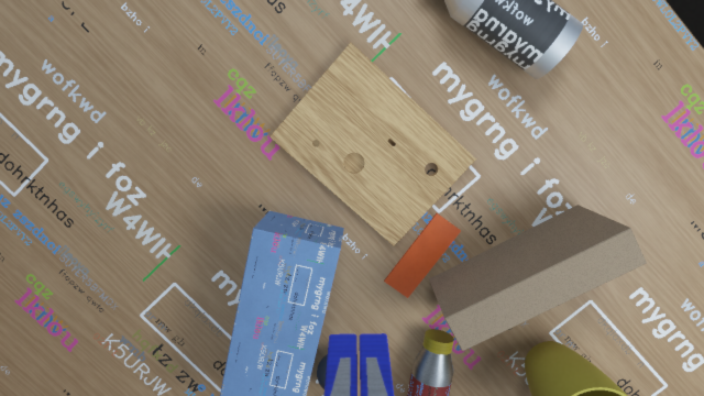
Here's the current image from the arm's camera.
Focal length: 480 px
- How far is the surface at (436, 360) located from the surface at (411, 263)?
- 100 millimetres
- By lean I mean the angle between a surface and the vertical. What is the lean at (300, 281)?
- 90°
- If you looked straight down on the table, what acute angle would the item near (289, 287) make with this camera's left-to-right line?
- 77°
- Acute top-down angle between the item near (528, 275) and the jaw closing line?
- 27°
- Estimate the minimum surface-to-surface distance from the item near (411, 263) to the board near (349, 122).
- 10 millimetres
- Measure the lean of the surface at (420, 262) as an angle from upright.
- 90°
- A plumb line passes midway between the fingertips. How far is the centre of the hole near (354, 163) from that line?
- 33 millimetres
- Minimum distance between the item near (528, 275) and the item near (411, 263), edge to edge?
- 6 millimetres
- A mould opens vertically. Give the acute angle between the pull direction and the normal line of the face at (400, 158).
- 0°
